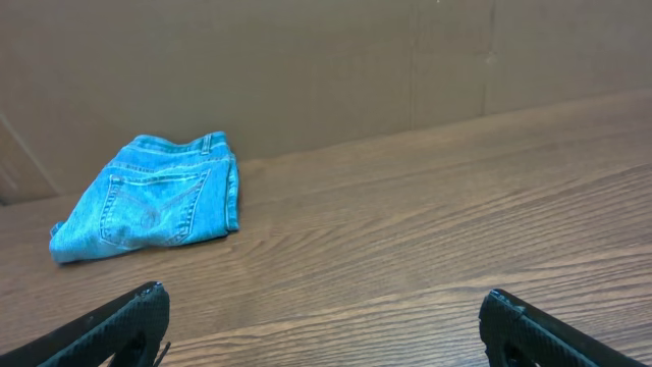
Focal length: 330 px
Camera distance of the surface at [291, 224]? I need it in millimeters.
About 423 millimeters.
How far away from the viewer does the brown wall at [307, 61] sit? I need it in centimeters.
About 54.1 centimeters.
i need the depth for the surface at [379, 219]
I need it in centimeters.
About 40.7 centimeters.
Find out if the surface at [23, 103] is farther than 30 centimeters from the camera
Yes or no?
Yes.
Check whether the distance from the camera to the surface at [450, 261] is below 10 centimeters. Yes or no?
No.
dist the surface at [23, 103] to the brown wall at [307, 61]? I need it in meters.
About 0.453 meters.
